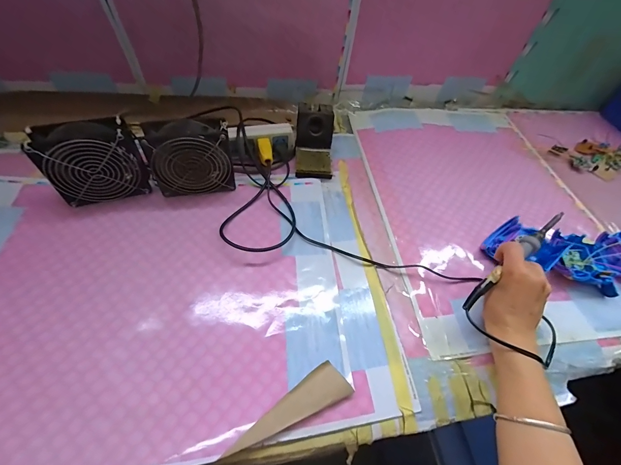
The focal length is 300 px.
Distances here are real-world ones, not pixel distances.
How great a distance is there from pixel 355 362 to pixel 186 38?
2.119 ft

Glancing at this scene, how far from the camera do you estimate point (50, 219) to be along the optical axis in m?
0.45

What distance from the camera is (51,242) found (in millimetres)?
431

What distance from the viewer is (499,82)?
69.8 centimetres

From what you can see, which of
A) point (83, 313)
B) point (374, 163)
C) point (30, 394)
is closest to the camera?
point (30, 394)

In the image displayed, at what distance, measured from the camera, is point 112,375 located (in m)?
0.34

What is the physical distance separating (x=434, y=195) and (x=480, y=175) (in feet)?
0.44

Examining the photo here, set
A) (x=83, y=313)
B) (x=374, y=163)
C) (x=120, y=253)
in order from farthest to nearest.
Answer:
(x=374, y=163), (x=120, y=253), (x=83, y=313)

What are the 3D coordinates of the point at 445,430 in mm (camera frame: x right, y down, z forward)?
(289, 426, 637)

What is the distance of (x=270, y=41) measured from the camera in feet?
2.18

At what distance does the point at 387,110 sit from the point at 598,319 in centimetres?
53.2

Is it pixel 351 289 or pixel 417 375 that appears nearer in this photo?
pixel 417 375

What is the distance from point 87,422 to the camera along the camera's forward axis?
0.31 meters

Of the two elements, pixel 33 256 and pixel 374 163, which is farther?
pixel 374 163

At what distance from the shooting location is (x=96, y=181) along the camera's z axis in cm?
44.9

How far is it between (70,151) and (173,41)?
1.040 ft

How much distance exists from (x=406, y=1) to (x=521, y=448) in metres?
0.70

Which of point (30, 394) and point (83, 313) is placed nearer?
point (30, 394)

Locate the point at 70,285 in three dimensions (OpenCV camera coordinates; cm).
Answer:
(-31.8, 7.0, 39.4)

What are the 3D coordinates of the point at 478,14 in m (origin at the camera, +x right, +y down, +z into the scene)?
(0.339, -0.442, 0.601)

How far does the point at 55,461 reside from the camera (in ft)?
0.95

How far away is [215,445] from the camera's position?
30.5 centimetres

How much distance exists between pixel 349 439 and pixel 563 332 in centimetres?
32.8
